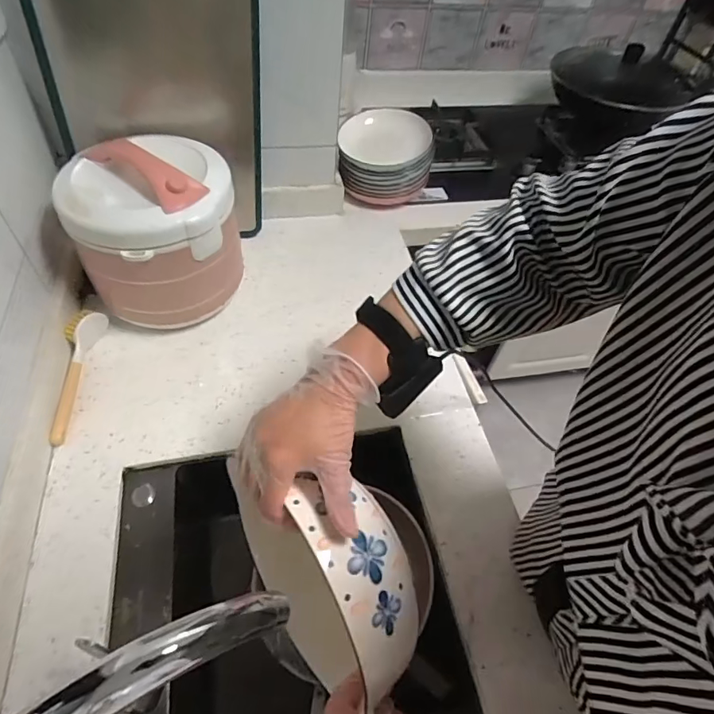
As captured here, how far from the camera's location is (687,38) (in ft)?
3.871

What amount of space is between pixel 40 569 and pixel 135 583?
0.335ft

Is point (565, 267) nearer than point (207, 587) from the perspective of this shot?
Yes

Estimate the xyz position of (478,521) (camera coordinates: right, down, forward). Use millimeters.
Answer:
(152, 205, 596)

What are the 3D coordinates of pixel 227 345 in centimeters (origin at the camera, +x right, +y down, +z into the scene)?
(-20.5, -1.9, 72.9)

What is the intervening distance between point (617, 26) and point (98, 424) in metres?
1.551

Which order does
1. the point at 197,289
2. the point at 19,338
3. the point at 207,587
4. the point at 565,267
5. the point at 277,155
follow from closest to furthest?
1. the point at 565,267
2. the point at 19,338
3. the point at 197,289
4. the point at 207,587
5. the point at 277,155

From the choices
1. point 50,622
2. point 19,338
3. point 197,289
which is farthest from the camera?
point 197,289

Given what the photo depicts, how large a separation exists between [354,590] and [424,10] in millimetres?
1325

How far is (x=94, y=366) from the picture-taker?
2.223 feet

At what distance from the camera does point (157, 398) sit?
2.152 feet

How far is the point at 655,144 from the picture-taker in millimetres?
289

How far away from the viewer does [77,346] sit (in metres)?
0.675

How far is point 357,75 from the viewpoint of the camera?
1.206 meters

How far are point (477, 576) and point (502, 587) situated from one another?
3.1cm

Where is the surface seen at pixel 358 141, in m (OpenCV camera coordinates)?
(0.001, -0.416, 0.883)

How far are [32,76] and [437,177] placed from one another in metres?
0.767

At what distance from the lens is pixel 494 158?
1.093m

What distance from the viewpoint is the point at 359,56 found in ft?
3.852

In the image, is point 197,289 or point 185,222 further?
point 197,289

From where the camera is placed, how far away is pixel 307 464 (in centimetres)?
36.9

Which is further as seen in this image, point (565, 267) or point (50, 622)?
point (50, 622)

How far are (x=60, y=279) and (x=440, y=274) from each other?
61.3cm
